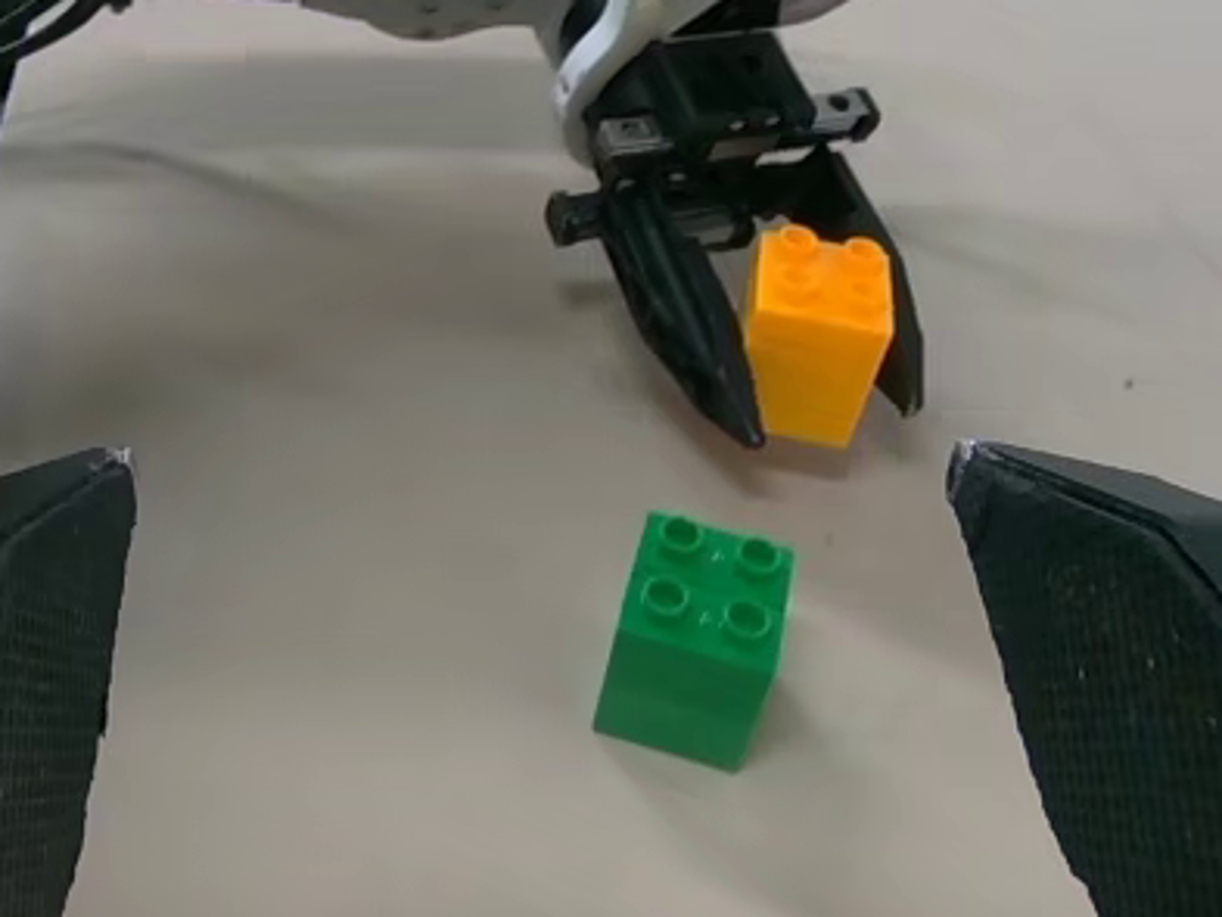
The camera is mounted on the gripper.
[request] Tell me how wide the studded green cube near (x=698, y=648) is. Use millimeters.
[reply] 29 millimeters
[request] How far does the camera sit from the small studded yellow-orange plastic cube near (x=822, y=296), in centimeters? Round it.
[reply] 29 centimeters
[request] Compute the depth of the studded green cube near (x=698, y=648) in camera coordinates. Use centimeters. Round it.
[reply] 23 centimeters
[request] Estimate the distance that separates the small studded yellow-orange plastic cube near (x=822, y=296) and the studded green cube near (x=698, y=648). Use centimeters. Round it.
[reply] 10 centimeters
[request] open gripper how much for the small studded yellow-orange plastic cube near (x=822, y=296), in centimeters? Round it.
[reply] 3 centimeters
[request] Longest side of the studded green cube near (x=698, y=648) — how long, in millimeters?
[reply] 46 millimeters
